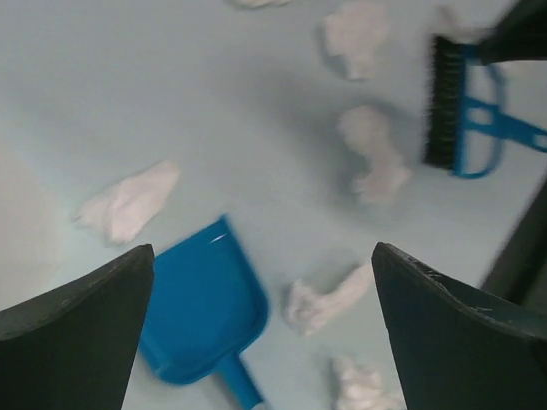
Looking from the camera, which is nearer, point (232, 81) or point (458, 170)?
point (458, 170)

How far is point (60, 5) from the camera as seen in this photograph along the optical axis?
435 mm

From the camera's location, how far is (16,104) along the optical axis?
0.40 meters

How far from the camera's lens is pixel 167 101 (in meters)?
0.41

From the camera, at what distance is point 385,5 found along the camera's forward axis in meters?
0.47

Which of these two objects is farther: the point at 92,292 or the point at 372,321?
the point at 372,321

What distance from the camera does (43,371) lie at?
7.8 centimetres

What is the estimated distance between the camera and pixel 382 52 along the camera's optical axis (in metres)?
0.45

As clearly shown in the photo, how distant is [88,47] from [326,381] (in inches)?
16.52

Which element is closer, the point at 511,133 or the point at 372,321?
the point at 372,321

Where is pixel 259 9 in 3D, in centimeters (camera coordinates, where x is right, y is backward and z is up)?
(-1.6, -45.2, 22.8)

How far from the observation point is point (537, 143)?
43.0 centimetres

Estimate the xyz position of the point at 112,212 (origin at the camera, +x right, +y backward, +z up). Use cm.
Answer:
(-15.4, -36.9, -0.7)

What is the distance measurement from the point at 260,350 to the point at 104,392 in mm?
253

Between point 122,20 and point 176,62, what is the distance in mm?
84

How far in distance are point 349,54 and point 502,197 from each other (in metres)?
0.23

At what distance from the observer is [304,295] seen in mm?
357
